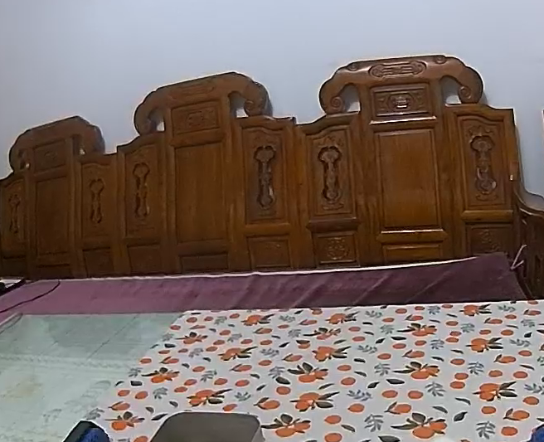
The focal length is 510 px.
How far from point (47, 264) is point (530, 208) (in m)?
1.818

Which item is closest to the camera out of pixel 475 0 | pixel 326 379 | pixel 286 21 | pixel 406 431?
pixel 406 431

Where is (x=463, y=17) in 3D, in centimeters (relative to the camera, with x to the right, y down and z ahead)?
(59.8, -68.0, 148.7)

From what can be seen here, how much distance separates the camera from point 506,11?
143.9cm

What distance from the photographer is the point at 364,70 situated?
62.89 inches

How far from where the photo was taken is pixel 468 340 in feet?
2.518

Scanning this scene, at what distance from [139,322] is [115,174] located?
38.93 inches

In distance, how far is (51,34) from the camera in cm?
196.4

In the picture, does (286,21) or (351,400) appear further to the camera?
(286,21)

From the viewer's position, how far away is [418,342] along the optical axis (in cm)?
78.8

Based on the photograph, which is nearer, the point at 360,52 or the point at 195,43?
the point at 360,52

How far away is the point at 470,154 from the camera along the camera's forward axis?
1499 millimetres

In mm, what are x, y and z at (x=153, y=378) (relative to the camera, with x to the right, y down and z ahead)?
(-198, 254, 799)

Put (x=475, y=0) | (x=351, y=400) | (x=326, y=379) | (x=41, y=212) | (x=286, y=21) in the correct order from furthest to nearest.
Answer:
(x=41, y=212) > (x=286, y=21) > (x=475, y=0) > (x=326, y=379) > (x=351, y=400)

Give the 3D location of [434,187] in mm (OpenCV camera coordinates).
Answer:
(500, -113, 1535)

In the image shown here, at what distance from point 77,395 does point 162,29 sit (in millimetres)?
1446

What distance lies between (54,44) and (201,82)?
76.2cm

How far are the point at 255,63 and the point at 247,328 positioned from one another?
42.64 inches

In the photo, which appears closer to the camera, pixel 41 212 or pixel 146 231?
pixel 146 231

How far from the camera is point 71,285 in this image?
185.7 centimetres

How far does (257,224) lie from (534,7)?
118.4 centimetres

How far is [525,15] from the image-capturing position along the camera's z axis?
4.657 feet

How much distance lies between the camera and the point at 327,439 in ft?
1.891
